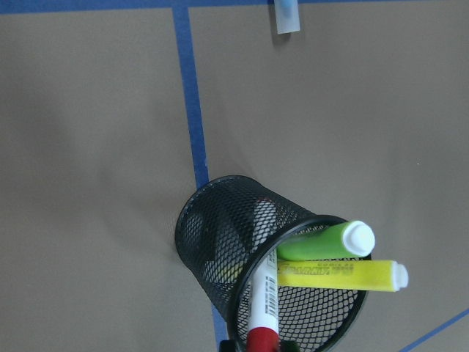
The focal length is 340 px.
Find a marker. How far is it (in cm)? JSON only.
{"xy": [346, 240], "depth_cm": 15.0}
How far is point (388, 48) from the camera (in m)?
0.283
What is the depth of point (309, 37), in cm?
24.7
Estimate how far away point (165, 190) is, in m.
0.228
